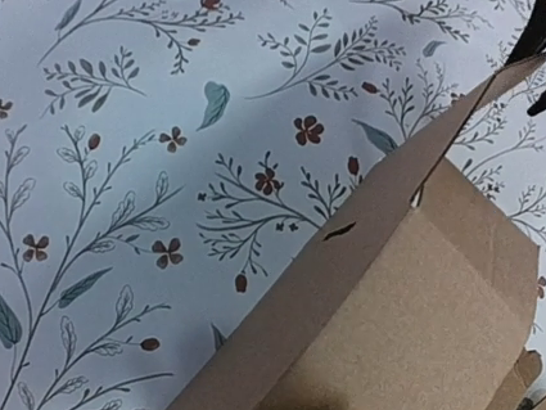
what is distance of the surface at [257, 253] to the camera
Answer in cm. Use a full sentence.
The range from the camera to the surface at [257, 253] is 20.2 centimeters.
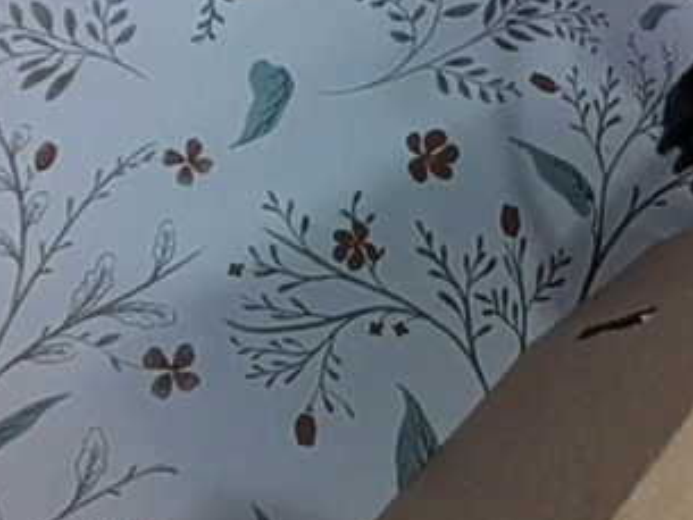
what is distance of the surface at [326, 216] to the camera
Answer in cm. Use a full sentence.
The range from the camera to the surface at [326, 216] is 20.7 centimeters.
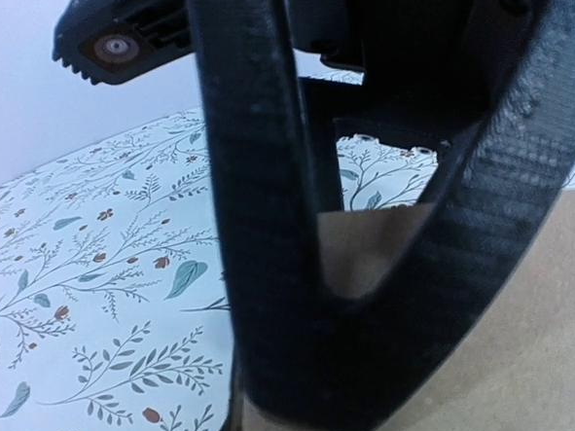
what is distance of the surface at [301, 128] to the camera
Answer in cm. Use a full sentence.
The range from the camera to the surface at [301, 128] is 3.1 centimeters.
